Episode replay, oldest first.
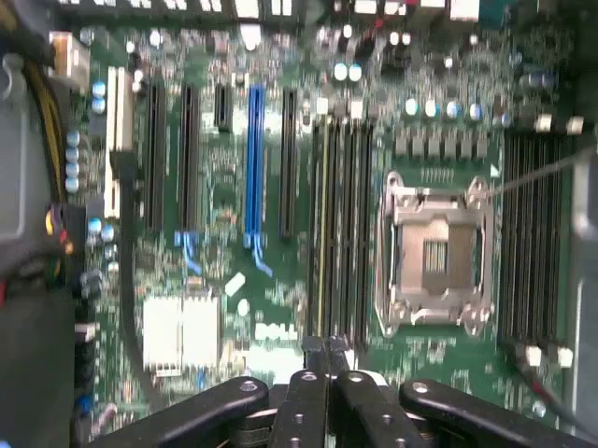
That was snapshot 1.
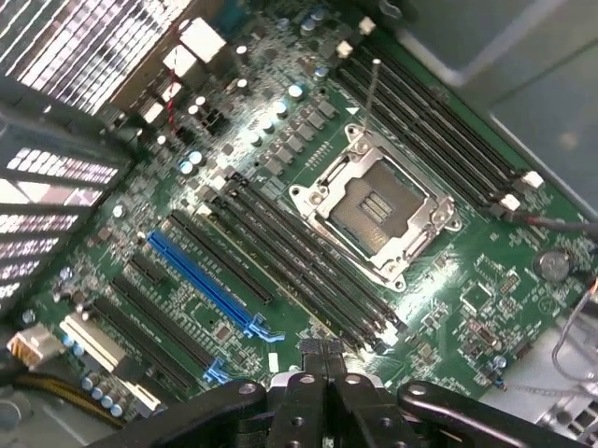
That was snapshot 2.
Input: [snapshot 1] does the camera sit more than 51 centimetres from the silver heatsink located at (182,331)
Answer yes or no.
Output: no
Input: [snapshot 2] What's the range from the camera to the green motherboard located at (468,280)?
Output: Roughly 25.0 centimetres.
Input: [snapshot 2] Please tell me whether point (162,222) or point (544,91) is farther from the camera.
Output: Probably point (162,222).
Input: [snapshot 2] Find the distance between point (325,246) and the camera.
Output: 25.1 centimetres.
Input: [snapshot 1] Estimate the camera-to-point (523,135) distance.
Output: Looks like 23.3 centimetres.
